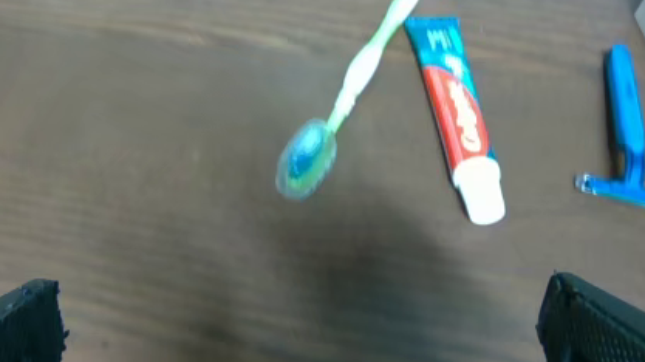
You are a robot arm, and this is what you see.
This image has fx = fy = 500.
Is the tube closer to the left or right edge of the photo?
Right.

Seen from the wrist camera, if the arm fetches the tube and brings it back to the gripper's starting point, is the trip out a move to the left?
No.

